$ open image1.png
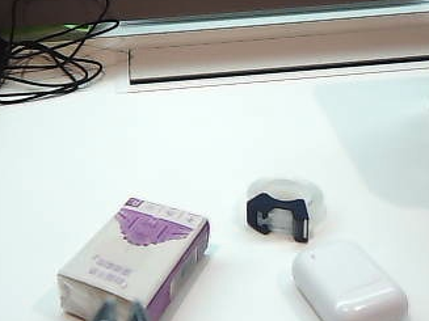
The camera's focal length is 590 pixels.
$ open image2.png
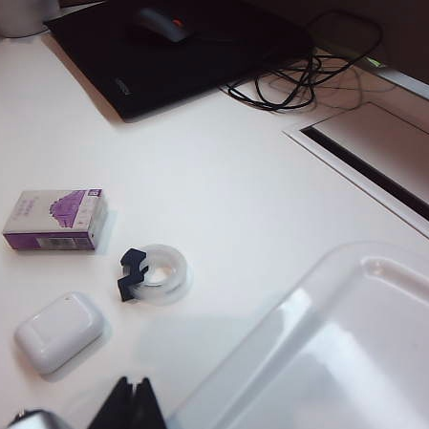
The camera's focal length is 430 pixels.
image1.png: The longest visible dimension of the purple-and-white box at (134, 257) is 3.2 inches.
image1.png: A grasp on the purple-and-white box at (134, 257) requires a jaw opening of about 2.2 inches.
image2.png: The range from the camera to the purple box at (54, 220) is 14.2 inches.
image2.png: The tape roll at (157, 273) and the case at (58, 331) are 3.3 inches apart.
